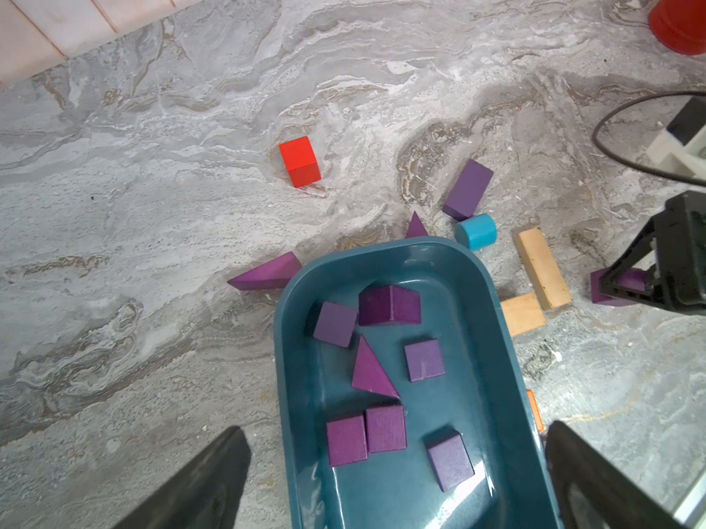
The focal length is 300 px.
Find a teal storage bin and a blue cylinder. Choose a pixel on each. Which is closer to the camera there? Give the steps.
Teal storage bin: at (384, 490), depth ≈ 24.0 cm
Blue cylinder: at (477, 229), depth ≈ 27.7 cm
Compare the depths: 24.0 < 27.7
Closer: teal storage bin
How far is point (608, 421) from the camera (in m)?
0.27
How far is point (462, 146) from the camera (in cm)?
33.5
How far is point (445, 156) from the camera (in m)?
0.33
